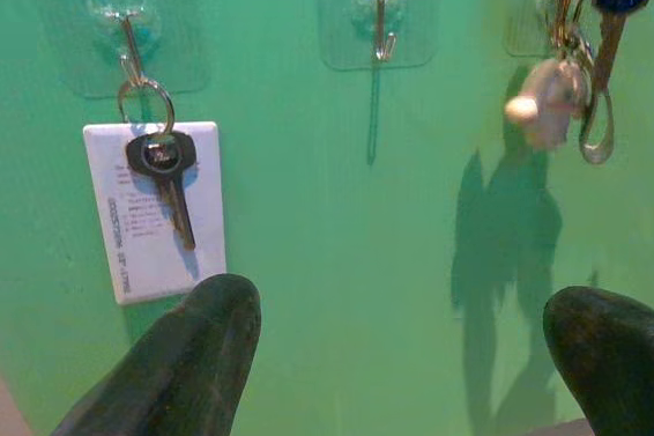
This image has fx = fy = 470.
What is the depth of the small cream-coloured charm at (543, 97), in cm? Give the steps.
True size ≈ 2.8 cm
Edges: (524, 82), (570, 117)
Size in the image = sqrt((570 - 524)^2 + (117 - 82)^2) = 58 px
Distance = focal length * true size / size in the image = 470 * 2.8 / 58 = 22.7 cm
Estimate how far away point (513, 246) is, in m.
0.293
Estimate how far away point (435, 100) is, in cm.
23.3
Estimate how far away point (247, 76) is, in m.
0.202
